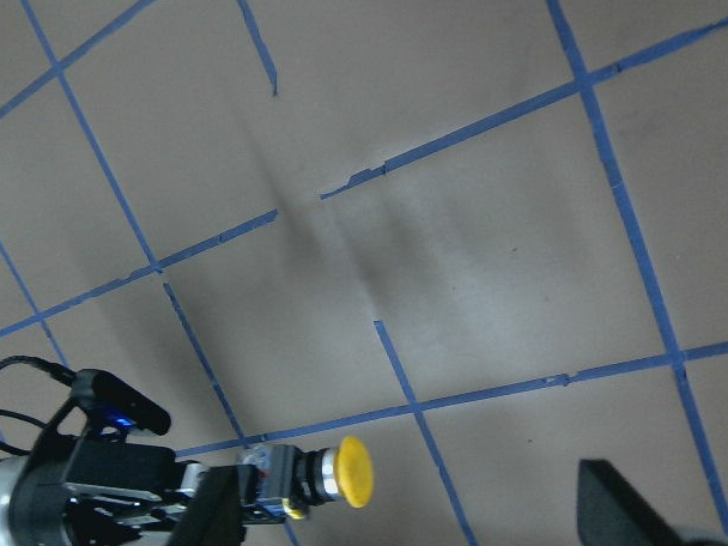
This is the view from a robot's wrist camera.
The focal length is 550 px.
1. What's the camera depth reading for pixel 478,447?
That's 56.5cm.
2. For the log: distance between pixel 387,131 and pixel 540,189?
Estimated: 14.3cm.
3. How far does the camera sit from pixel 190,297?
Approximately 64.3cm.
